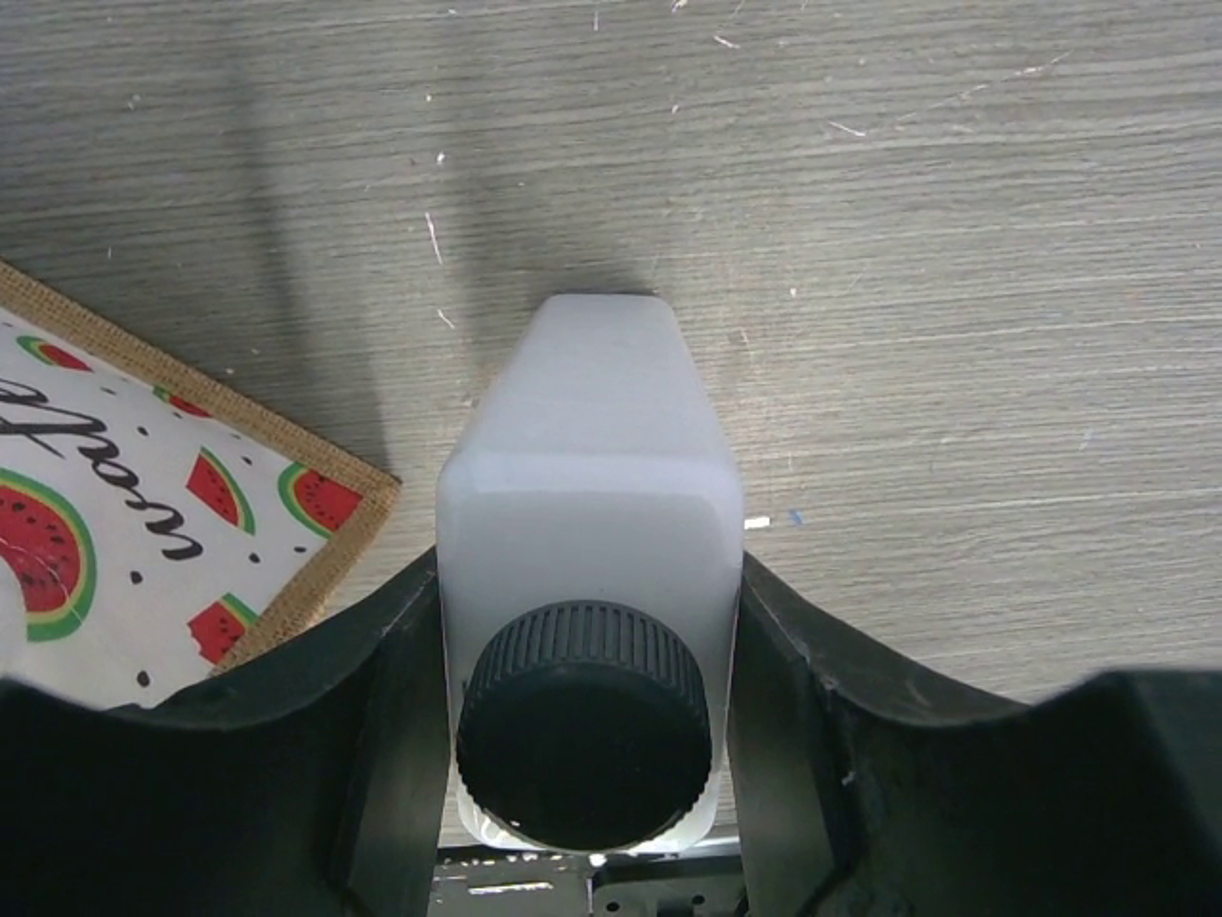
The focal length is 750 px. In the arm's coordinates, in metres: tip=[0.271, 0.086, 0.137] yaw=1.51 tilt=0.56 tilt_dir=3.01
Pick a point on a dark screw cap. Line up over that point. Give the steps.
Dark screw cap: at (585, 742)
Spot straight below the gripper: (589, 556)
Gap right in the picture ~ -0.003 m
Gap up in the picture ~ -0.002 m
Picture right, in the arm's axes = (cos(yaw), sin(yaw)) = (cos(1.51), sin(1.51)) = (0.061, 0.998)
Picture up, in the arm's axes = (-sin(yaw), cos(yaw)) = (-0.998, 0.061)
Move = gap right * picture right + gap up * picture up = -0.003 * (0.061, 0.998) + (-0.002) * (-0.998, 0.061) = (0.002, -0.003) m
Goal = tip + move = (0.271, 0.086) + (0.002, -0.003) = (0.273, 0.083) m
Length of the move = sqrt(0.002**2 + (-0.003)**2) = 0.004 m
Lined up to begin with (within 0.02 m)? 0.004 < 0.02, so yes
